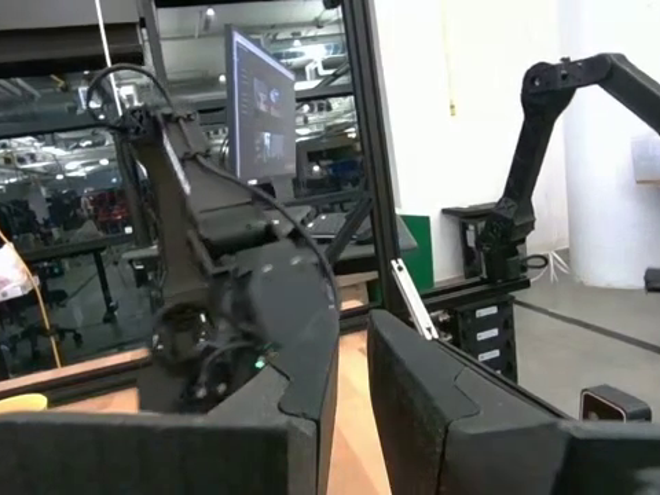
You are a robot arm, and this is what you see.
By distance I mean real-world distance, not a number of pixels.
How distant is the point at <305, 183> from the point at <106, 167>? Use a full sentence.
Answer:
The point at <305, 183> lies at a distance from the point at <106, 167> of about 1.45 metres.
How far is the point at <393, 373> from me, looking through this camera? Use a full sentence.
Answer:
In camera coordinates, the point at <393, 373> has a depth of 0.08 metres.
Estimate the distance between the camera and the point at <443, 76>. Use a full sentence.
Answer:
In camera coordinates, the point at <443, 76> has a depth of 2.61 metres.
Let me check the distance from the point at <454, 241> to the point at <443, 76>. Use a full sentence.
Answer:
The vector from the point at <454, 241> to the point at <443, 76> has a length of 0.96 metres.
What's the range from the camera to the point at <106, 167>? Use a full sentence.
Answer:
The point at <106, 167> appears at a camera distance of 3.15 metres.
Who is nearer to the camera, the point at <107, 261> or the point at <454, 241>? Use a full sentence.
Answer:
Of the two, the point at <107, 261> and the point at <454, 241>, the one nearest the camera is the point at <454, 241>.
